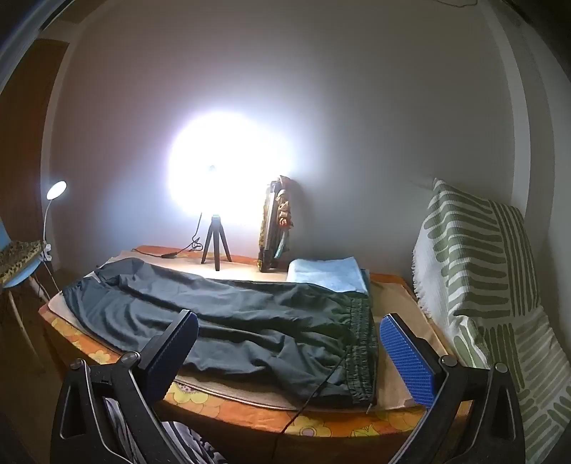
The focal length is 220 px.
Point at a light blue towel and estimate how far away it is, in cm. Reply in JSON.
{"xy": [339, 276], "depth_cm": 66.8}
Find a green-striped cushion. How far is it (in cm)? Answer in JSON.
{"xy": [474, 273], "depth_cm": 46.5}
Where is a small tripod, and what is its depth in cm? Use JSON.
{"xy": [217, 229], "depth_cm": 73.5}
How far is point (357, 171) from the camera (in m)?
0.738
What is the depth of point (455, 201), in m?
0.600
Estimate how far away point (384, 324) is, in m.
0.106
